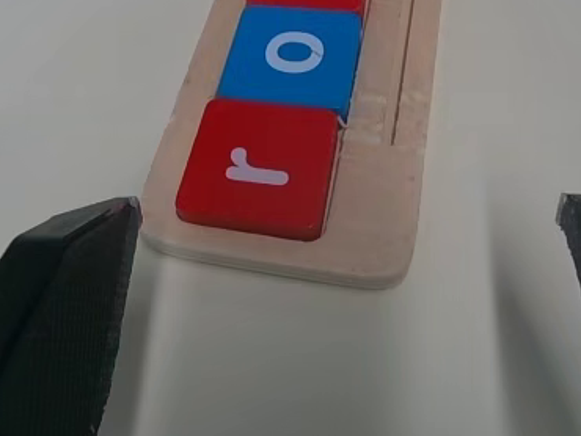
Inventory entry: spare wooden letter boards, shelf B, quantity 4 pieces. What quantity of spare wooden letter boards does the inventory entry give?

The entry gives a quantity of 4 pieces.

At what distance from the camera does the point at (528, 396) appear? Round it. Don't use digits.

Five inches

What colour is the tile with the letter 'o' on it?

The tile with the letter 'o' is blue.

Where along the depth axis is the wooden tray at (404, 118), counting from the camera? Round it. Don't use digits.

Five inches

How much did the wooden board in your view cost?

Can't tell from the photo.

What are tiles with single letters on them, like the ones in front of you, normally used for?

They are normally used for learning letters and spelling words.

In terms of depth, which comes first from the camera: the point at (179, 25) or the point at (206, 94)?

The point at (206, 94)

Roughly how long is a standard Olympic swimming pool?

An Olympic swimming pool is 50 metres long.

